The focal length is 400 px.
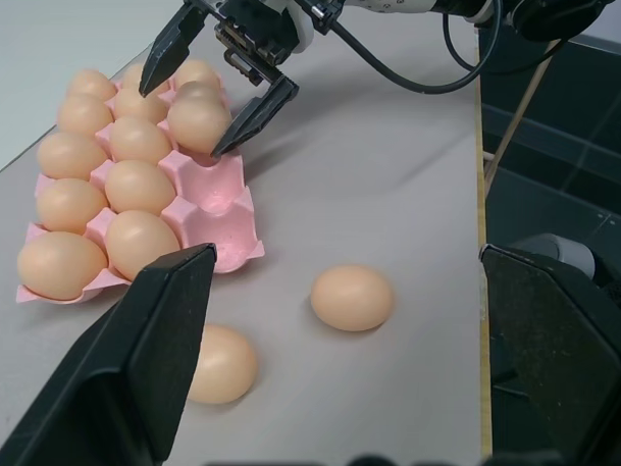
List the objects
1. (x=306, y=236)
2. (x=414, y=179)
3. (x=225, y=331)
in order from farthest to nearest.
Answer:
(x=414, y=179)
(x=306, y=236)
(x=225, y=331)

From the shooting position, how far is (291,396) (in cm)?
20.7

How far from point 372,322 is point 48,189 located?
208 millimetres

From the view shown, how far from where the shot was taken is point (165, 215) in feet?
0.817

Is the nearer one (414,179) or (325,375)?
(325,375)

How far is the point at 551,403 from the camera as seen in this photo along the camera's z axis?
75 mm

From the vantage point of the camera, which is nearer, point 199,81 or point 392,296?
point 392,296

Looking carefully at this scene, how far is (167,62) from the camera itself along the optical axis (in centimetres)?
28.4

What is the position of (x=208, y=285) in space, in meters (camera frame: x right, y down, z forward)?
(-0.024, 0.012, 0.095)

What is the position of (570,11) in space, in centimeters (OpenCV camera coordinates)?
(20.3, -17.4, 31.1)

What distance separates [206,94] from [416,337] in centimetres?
24.0

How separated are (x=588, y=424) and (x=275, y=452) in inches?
6.19

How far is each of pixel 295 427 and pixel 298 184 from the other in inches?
7.14

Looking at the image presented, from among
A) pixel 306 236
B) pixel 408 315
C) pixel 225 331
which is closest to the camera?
pixel 225 331

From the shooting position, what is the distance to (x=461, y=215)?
0.302m

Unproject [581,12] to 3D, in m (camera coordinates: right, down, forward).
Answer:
(0.213, -0.173, 0.312)

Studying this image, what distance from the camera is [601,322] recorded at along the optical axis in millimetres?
65

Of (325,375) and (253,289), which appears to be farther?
(253,289)

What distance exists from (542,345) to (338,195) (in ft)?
0.787

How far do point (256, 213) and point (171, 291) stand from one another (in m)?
0.224

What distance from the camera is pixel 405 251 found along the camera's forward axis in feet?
0.907

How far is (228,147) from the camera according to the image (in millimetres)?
284

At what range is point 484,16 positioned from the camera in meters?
0.338
